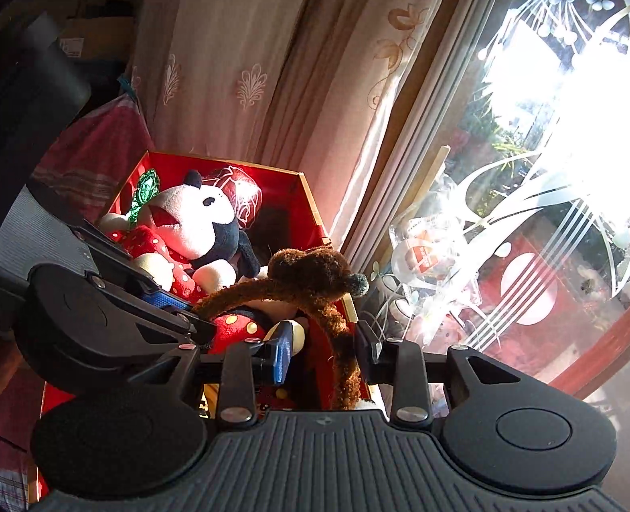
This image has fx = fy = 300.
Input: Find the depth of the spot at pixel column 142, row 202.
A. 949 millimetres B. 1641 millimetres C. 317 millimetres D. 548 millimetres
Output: C.
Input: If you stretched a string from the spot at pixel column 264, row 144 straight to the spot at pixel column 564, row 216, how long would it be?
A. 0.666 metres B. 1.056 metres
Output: A.
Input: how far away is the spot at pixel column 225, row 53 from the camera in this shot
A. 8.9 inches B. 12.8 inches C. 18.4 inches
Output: C.
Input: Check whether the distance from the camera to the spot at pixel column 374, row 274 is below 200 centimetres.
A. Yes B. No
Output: A.
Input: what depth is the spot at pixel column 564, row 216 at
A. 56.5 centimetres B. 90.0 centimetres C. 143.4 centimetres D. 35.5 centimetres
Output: D.
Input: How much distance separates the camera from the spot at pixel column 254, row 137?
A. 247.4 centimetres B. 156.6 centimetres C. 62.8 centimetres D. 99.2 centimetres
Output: C.
